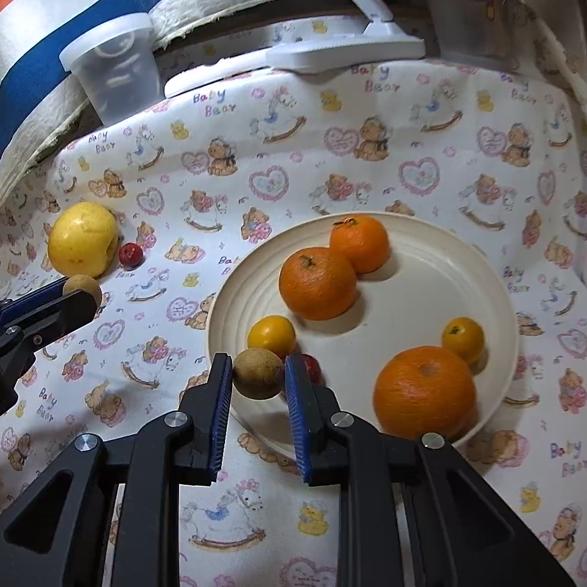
Would shifting the tangerine near (316, 282) to the right, in the camera's view, reduce its clearance from the big yellow fruit near (85, 236)?
A. yes
B. no
Answer:
B
Would a hand coming straight in from the left edge of the frame pass the red fruit near (131, 256)'s horizontal position before reaching the tangerine near (316, 282)'s?
A. yes
B. no
Answer:
A
From the point of view of a person staring straight into this camera, is the red fruit near (131, 256) toward their right or left?
A. right
B. left
Answer:
A
Would it be incorrect to say the tangerine near (316, 282) sits farther from the lens than the big yellow fruit near (85, 236)?
A. no
B. yes
Answer:
B
If a fog effect that thickens with distance were added to this image, which of the tangerine near (316, 282) or the big yellow fruit near (85, 236) would stay more clearly visible?
A. the big yellow fruit
B. the tangerine
Answer:
B
Which direction, right or left, would a camera pan that heads away from the big yellow fruit near (85, 236)?
A. right
B. left
Answer:
A
